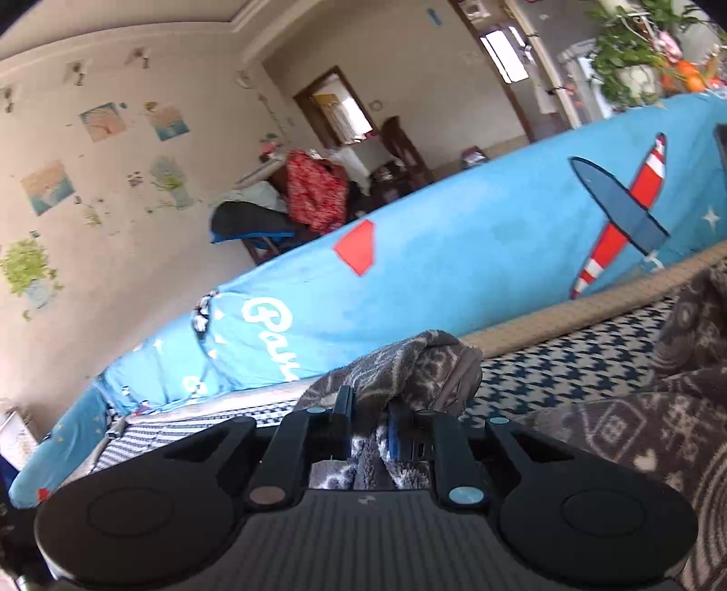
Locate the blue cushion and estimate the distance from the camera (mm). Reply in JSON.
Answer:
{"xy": [455, 254], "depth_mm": 346}

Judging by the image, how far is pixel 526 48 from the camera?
151.6 cm

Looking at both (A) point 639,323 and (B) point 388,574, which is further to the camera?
(A) point 639,323

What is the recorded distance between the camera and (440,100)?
3357 mm

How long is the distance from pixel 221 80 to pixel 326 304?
10.793 feet

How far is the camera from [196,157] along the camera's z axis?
2.192 m

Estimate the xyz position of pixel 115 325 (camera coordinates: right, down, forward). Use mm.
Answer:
(-1433, 56, 1557)

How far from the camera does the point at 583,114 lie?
4.557 ft

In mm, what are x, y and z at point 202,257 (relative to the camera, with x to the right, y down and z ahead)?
(-1116, -401, 2114)

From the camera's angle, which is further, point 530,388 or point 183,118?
point 183,118

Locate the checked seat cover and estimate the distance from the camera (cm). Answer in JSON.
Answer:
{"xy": [559, 358], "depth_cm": 27.2}

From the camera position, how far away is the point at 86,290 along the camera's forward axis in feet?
4.705

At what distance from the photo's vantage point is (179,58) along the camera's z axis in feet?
6.684

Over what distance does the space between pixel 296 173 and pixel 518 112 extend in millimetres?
3024

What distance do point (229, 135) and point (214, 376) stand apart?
2.686 meters

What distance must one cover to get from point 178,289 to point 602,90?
2500 millimetres

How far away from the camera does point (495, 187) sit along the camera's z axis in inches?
12.21

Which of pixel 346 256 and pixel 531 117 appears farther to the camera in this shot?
pixel 531 117

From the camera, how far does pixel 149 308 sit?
5.743 ft

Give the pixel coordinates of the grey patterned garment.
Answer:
(613,436)
